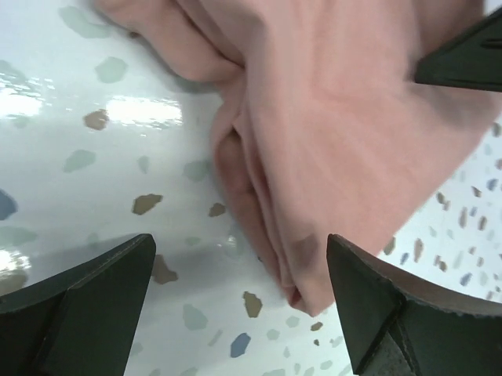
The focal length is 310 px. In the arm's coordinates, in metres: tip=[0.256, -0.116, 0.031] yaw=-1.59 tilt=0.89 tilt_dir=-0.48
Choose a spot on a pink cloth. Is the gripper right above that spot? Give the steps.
Pink cloth: pixel (330, 144)
Spot straight below the gripper: (218, 231)
Offset right in the picture ~ 0.054 m
Offset up in the picture ~ 0.048 m
Picture right, in the arm's axes = (cos(yaw), sin(yaw)) = (cos(-1.59), sin(-1.59)) = (-0.019, -1.000)
Picture up, in the arm's axes = (-sin(yaw), cos(yaw)) = (1.000, -0.019)
Move = offset right * picture right + offset up * picture up = 0.054 * (-0.019, -1.000) + 0.048 * (1.000, -0.019) = (0.047, -0.055) m
New position = tip + move = (0.256, -0.116) + (0.047, -0.055) = (0.303, -0.171) m
Length of the move = sqrt(0.047**2 + (-0.055)**2) = 0.072 m
Lined up (within 0.02 m)? 0.072 >= 0.02, so no
